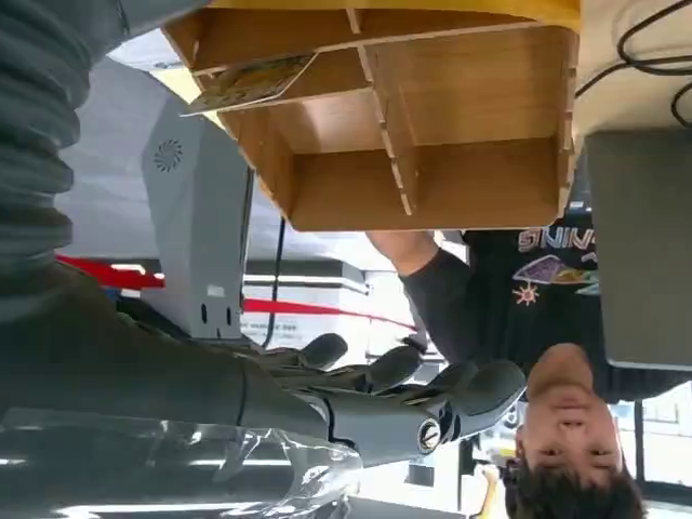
At which pixel can you see the patterned card, and how far away, in mm?
Answer: column 250, row 81, 236 mm
How far back from the lens is the surface at column 121, row 118?
Answer: 2382 mm.
